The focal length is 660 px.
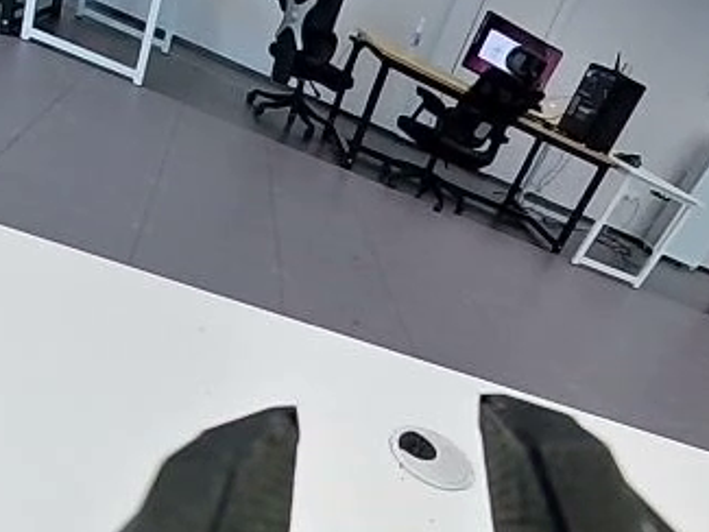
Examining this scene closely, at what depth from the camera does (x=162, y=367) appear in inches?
14.83

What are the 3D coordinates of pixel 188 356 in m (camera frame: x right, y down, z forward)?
(-0.101, 0.055, 0.399)

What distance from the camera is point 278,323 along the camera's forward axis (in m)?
0.480

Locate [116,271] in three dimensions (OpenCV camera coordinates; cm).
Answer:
(-16.0, 0.5, 45.3)

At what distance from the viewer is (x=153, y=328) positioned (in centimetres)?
41.0

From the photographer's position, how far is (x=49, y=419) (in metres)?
0.303

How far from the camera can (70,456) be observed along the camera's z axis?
0.287 metres

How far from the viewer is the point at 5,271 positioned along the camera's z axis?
398mm

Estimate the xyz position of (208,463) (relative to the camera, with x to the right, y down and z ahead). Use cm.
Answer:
(-1.6, 2.2, 7.0)

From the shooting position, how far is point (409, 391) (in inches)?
18.63

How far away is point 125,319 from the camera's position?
405 mm

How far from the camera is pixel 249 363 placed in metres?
0.419
